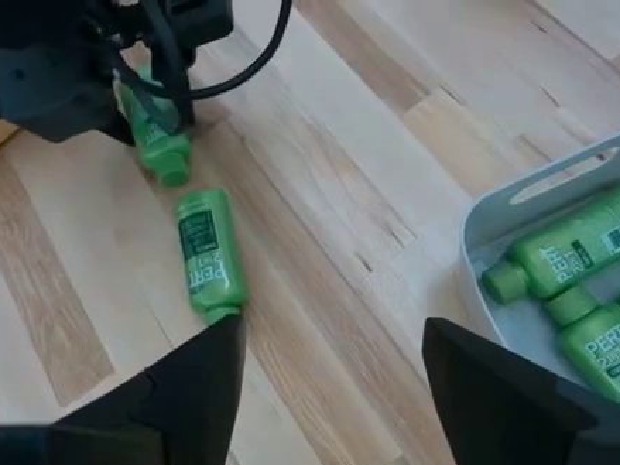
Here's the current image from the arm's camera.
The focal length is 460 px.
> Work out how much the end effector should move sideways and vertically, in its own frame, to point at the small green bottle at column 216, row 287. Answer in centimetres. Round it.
Left: 6 cm and down: 6 cm.
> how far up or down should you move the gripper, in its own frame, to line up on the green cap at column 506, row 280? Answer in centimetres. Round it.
Down: 5 cm.
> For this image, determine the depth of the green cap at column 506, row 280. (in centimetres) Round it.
26 cm.
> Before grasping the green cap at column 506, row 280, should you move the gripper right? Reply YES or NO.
YES.
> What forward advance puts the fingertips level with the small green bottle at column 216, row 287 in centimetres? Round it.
17 cm.
